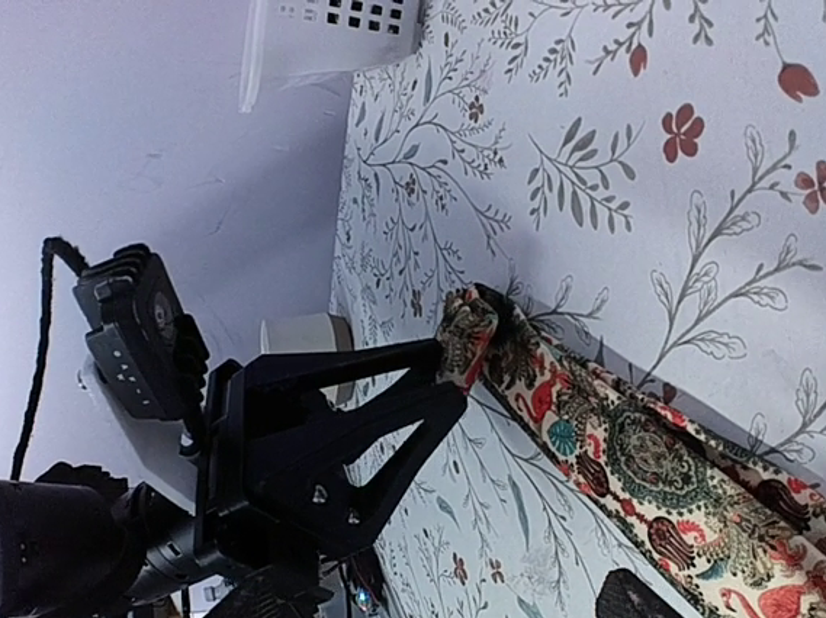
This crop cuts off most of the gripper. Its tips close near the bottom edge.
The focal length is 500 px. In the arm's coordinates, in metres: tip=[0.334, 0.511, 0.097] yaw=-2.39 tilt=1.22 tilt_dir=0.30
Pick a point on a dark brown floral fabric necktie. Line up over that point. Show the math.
Dark brown floral fabric necktie: pixel (771, 562)
Going straight down, the gripper lands at: (666, 528)
Gap right in the image ~ 0.035 m
Gap up in the image ~ 0.000 m
Image right, in the arm's axes = (cos(yaw), sin(yaw)) = (cos(-2.39), sin(-2.39)) = (-0.731, -0.683)
Image up, in the arm's axes = (-sin(yaw), cos(yaw)) = (0.683, -0.731)
Move = gap right * image right + gap up * image up = 0.035 * (-0.731, -0.683) + 0.000 * (0.683, -0.731) = (-0.026, -0.024) m
New position = tip + move = (0.334, 0.511) + (-0.026, -0.024) = (0.308, 0.487) m
Length of the move = sqrt((-0.026)**2 + (-0.024)**2) = 0.035 m
Lined up before the move (within 0.02 m)? 0.035 >= 0.02, so no
